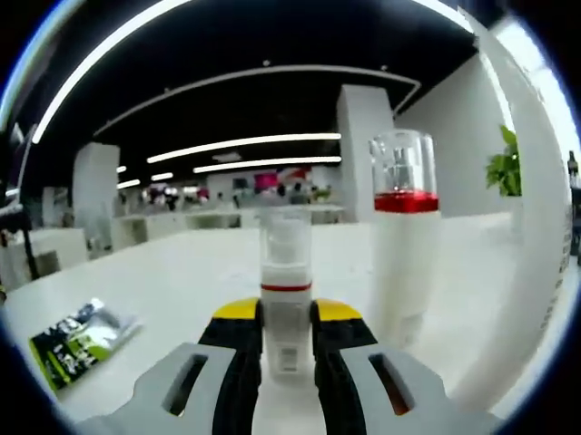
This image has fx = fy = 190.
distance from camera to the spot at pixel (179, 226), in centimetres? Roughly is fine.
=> It's about 230cm away.
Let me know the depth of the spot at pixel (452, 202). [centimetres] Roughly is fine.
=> Maybe 179cm.
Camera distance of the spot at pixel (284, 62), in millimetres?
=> Maybe 1956mm.
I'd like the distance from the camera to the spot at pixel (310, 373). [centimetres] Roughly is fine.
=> 10cm.
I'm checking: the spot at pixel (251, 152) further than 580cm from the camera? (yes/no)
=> no
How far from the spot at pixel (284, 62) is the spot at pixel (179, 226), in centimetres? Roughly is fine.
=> Just about 261cm.
